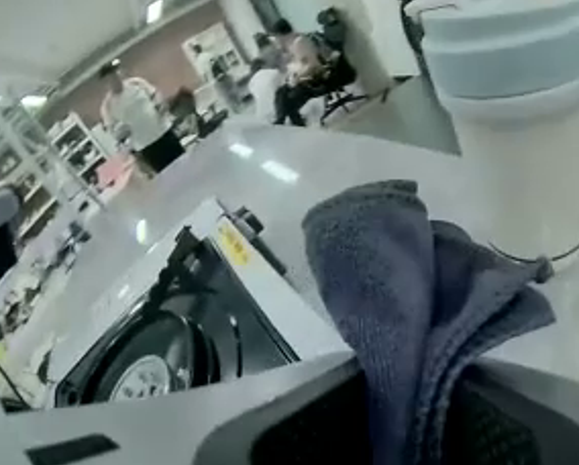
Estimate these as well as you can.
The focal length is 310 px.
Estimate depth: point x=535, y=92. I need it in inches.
3.3 inches
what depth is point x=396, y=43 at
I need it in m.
2.348 meters
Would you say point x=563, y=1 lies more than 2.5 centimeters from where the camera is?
Yes
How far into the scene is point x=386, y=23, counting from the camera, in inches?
89.7 inches
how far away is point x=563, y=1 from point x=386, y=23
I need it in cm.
290.0 centimeters
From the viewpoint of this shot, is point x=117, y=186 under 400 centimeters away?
Yes
